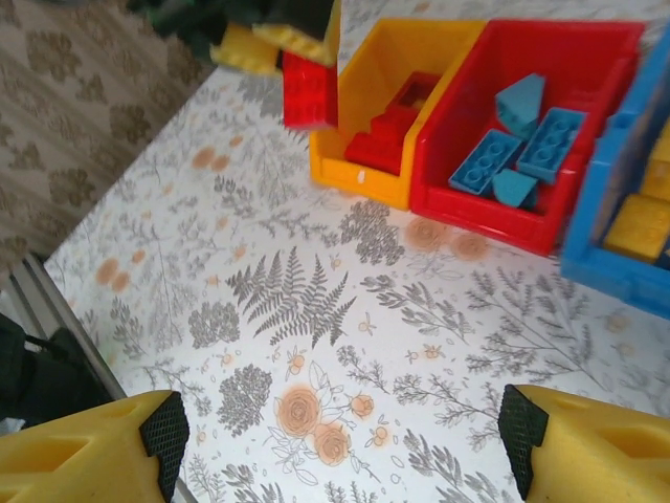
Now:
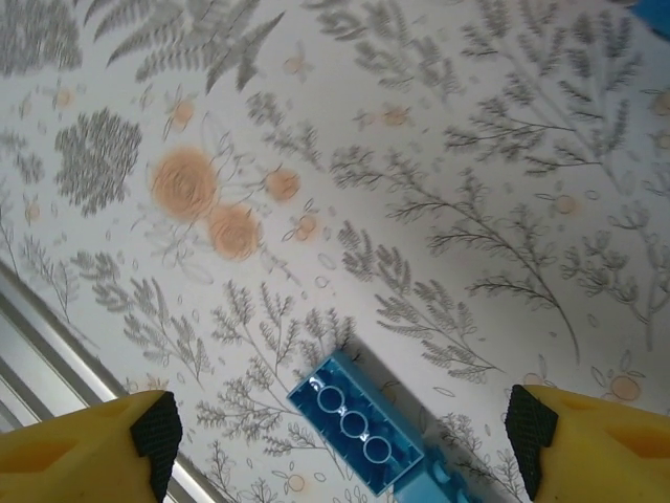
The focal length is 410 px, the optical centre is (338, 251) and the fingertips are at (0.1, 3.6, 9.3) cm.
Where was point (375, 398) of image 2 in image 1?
out of view
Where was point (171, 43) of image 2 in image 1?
[291, 320]
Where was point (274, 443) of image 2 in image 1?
out of view
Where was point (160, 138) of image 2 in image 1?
[284, 380]
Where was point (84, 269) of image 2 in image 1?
[230, 478]
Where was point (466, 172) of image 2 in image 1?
[486, 385]
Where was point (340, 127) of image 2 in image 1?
[397, 362]
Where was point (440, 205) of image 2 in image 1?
[472, 412]
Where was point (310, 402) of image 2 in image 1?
out of view
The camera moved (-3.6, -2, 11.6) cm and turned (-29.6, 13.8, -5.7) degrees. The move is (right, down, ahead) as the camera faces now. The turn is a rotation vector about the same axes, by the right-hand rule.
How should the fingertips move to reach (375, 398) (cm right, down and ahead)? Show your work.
Same point in image 1: out of view, so can't triangulate
Depth ≈ 19.8 cm
Right of the camera = (x − centre x) × depth / focal length = (375 − 338) × 19.8 / 410 = 1.8 cm
Down from the camera = (y − centre y) × depth / focal length = (398 − 251) × 19.8 / 410 = 7.1 cm
From the fingertips = (right, down, depth) − fingertips = (1.8, 7.1, 19.8) − (0.1, 3.6, 9.3) = (1.7, 3.5, 10.5) cm
Between the fingers? no
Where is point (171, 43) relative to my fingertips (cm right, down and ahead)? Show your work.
Same point in image 1: (291, 320)
Lens distortion: small
With the camera's turn undone = (291, 320) rotated by (29.6, -13.8, 5.7) degrees = (182, 87)
Disparity in y = 87 − 43 = 44 px
Pixels from centre = 87 − 251 = -164 px
Depth = (focal length × move down − pixels from centre × move ahead) / disparity = (410 × (-2) − (-164) × 11.6) / 44 = (-820 − (-1902.4)) / 44 = 1082.4 / 44 = 24.6 cm
Right of the camera ≈ -10.1 cm
Down from the camera ≈ -12.7 cm
From the fingertips = (right, down, depth) − fingertips = (-10.1, -12.7, 24.6) − (0.1, 3.6, 9.3) = (-10.2, -16.3, 15.3) cm
Between the fingers? no
